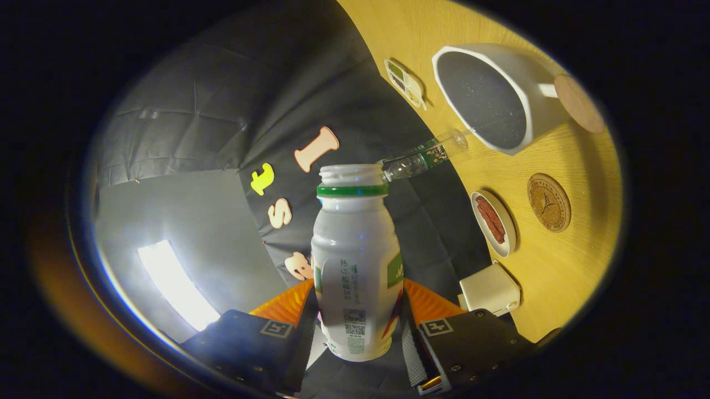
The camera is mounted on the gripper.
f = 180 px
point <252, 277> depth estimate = 119.8 cm
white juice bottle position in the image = <355, 266>
